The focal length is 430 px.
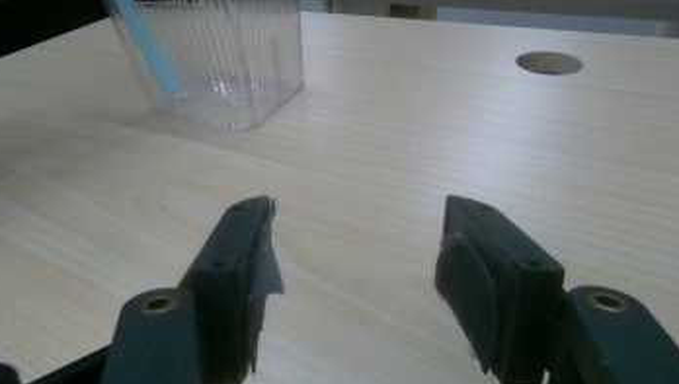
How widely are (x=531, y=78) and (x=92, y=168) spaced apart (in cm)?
32.2

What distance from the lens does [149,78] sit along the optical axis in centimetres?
30.2

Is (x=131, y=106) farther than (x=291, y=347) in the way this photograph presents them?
Yes

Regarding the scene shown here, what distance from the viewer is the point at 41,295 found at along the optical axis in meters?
0.189

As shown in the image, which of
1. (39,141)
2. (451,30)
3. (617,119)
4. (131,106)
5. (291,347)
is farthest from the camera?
(451,30)

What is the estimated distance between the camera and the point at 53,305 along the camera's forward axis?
0.605ft

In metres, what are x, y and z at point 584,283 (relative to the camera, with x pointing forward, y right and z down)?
(0.179, 0.101, 0.038)

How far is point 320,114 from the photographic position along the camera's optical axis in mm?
308

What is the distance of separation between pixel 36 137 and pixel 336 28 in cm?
29.9

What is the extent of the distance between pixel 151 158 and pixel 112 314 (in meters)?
0.126

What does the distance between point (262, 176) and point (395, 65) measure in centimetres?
17.8

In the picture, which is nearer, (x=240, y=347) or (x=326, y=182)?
(x=240, y=347)

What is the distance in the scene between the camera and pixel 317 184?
0.797 feet

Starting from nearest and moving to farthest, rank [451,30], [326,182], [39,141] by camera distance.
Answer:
[326,182], [39,141], [451,30]

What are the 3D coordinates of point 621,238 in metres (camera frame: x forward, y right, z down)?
(0.197, 0.128, 0.021)

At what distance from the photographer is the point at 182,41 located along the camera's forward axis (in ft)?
0.876

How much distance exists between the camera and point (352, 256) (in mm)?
199

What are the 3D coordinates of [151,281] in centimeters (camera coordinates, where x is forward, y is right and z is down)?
(19.3, -8.8, 4.2)

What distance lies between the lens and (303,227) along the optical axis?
216 mm

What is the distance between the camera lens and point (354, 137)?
0.920 ft

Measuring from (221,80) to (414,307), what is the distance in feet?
0.625

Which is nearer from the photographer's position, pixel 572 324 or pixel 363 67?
pixel 572 324

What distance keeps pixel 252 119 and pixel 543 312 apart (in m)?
0.247
